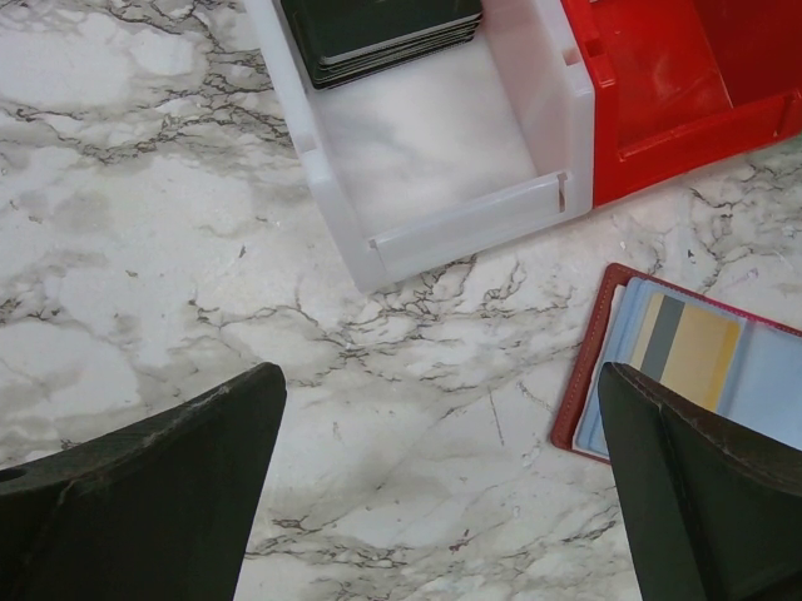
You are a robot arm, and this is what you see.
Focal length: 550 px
Which half of the picture (right or left) would you mask so that the part of the card holder at [795, 376] disappears?
Right.
In the picture, is moving to the card holder at [795, 376] from the centre a move towards or away from the right edge?
Towards.
